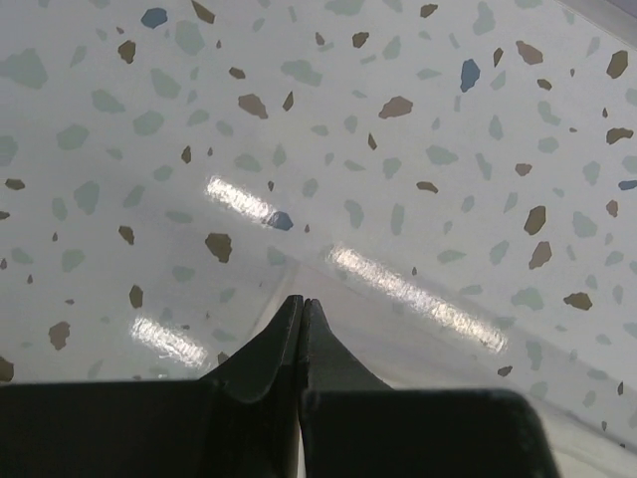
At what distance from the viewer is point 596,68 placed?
0.25 metres

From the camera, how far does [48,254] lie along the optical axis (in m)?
0.23

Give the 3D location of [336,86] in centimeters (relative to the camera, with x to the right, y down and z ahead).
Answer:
(0.7, -9.8, 24.3)

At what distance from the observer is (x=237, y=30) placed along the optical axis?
0.786 feet

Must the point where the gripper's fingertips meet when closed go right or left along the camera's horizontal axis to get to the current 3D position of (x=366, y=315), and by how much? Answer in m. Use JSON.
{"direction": "right", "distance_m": 0.034}

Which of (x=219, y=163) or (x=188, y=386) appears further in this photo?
(x=219, y=163)

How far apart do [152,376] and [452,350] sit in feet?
0.61

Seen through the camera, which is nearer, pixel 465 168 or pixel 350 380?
pixel 350 380

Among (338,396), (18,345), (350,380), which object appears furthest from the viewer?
(18,345)

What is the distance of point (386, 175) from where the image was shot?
244 mm

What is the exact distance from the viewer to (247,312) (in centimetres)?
23.8

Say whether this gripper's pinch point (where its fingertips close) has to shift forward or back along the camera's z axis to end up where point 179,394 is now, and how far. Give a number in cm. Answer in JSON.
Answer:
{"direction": "back", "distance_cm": 11.5}

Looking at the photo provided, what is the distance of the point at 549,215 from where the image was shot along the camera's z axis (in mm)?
251

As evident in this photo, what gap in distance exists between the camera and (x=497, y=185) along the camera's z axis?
0.25 metres

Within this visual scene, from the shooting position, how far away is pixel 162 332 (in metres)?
0.23

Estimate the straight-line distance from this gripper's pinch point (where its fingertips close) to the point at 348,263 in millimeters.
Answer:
97

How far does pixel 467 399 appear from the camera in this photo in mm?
33

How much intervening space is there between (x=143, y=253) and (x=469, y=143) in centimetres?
21.5

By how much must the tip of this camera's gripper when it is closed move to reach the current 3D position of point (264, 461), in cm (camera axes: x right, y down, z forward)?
(-0.1, 0.9, -9.0)

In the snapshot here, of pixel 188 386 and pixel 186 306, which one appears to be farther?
pixel 186 306

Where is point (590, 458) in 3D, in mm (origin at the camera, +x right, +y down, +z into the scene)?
(173, 140, 249)

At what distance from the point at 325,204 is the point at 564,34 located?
0.639 feet

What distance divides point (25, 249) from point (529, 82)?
13.08 inches

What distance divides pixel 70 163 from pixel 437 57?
0.780ft

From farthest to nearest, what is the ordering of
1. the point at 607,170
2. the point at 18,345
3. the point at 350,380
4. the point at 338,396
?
the point at 607,170, the point at 18,345, the point at 350,380, the point at 338,396

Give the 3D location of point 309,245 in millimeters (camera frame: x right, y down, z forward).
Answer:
(-10, 2, 240)

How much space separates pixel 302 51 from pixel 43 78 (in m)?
0.16
